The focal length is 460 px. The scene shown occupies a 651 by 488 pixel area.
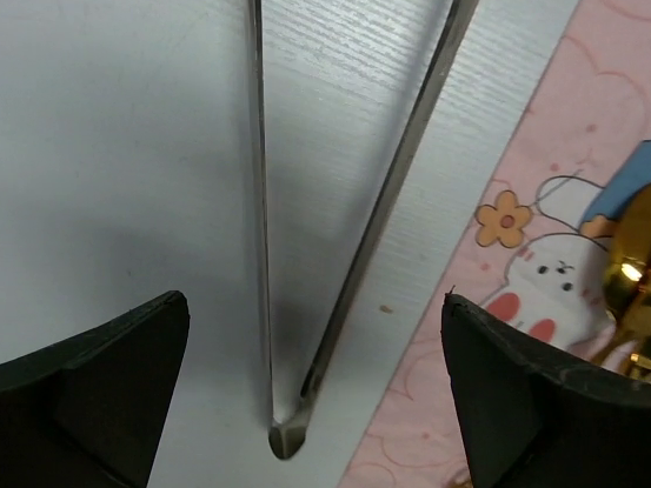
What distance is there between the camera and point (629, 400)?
0.06 m

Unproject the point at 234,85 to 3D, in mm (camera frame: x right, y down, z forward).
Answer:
(-35, -61, 180)

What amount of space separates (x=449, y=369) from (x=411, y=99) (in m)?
0.11

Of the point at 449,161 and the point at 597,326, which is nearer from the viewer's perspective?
the point at 449,161

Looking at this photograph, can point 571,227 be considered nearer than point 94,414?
No

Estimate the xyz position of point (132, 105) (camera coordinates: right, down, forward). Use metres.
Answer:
(-0.075, -0.054, 0.180)

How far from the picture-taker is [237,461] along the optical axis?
24.0cm

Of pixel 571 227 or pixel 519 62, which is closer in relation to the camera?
pixel 519 62

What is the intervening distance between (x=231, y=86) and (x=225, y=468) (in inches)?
7.50

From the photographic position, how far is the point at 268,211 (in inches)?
7.77

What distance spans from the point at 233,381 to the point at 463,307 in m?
0.14

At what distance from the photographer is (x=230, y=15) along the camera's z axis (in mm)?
172

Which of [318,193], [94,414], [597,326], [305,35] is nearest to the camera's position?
[94,414]

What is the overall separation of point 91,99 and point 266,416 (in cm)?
16.4

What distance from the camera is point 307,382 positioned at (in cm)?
22.6

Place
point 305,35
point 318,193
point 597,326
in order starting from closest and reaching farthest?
point 305,35, point 318,193, point 597,326

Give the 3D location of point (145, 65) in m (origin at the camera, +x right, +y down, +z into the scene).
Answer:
(-0.068, -0.068, 0.175)

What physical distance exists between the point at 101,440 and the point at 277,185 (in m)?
0.12

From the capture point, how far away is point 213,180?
191 mm

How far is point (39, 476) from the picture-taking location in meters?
0.07

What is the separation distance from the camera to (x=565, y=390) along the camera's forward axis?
69 millimetres

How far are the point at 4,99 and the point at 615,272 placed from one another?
10.25 inches

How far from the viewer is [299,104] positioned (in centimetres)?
18.4
